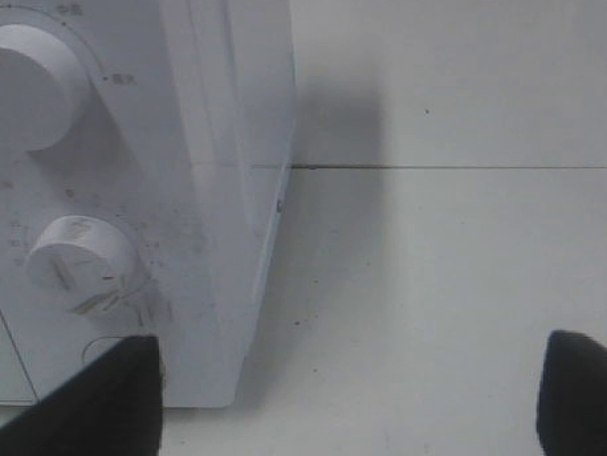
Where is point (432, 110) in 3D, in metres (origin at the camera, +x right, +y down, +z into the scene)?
(0.121, -0.110, 0.612)

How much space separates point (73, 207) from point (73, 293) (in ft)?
0.108

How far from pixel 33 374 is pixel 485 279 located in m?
0.260

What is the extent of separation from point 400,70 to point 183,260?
0.486 meters

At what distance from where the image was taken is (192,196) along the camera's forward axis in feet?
0.819

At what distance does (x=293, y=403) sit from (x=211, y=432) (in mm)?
42

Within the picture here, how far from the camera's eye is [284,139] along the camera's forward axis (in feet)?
1.550

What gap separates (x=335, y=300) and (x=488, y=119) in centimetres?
27.9

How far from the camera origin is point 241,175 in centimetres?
32.2

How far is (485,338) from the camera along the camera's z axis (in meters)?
0.372

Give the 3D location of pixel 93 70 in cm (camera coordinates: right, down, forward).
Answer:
(-6.8, -5.2, 22.2)

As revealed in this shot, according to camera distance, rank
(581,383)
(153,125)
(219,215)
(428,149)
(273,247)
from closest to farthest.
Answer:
(581,383), (153,125), (219,215), (273,247), (428,149)

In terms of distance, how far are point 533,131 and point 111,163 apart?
43.0cm

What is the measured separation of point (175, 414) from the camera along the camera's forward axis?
34.0 centimetres

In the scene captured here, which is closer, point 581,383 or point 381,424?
point 581,383

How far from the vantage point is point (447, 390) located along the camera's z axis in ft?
1.126

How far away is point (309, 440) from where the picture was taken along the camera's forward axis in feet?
1.058

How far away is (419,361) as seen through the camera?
14.20 inches

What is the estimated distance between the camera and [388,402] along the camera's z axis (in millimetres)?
339

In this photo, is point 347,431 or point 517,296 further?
point 517,296

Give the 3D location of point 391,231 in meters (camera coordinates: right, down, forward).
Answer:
(0.062, 0.002, 0.462)

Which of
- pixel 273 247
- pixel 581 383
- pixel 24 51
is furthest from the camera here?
pixel 273 247

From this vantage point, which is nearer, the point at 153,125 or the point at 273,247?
the point at 153,125
